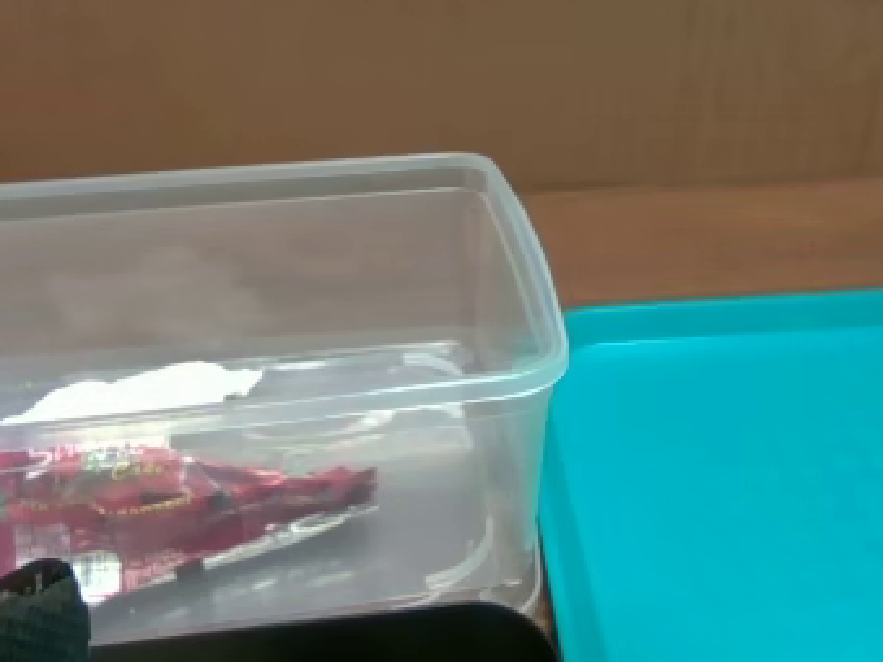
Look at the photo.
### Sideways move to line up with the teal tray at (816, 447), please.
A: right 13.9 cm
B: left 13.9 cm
A

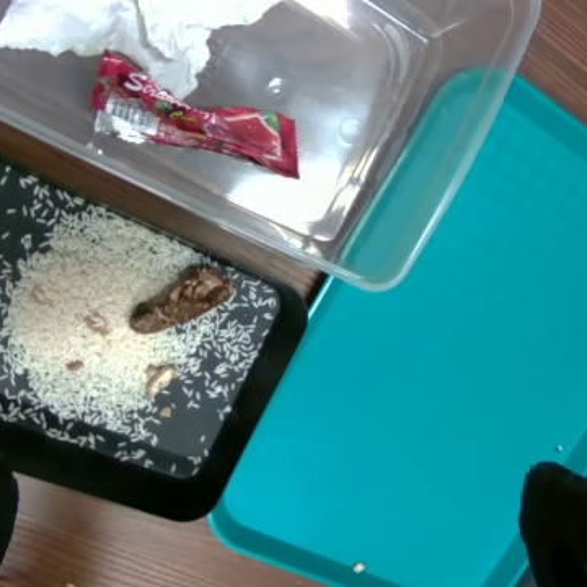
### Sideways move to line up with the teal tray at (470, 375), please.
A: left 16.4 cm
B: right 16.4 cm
B

